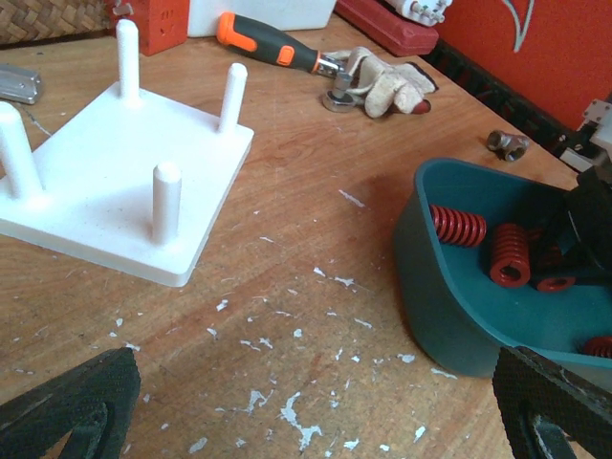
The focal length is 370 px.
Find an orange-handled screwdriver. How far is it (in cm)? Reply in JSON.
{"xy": [253, 38], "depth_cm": 40.8}
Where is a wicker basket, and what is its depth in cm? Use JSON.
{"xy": [26, 19], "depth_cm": 29.5}
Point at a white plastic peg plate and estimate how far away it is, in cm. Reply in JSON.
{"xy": [124, 190], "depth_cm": 23.8}
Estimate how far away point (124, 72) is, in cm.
27.3
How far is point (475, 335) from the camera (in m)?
0.20
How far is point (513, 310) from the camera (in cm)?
30.2
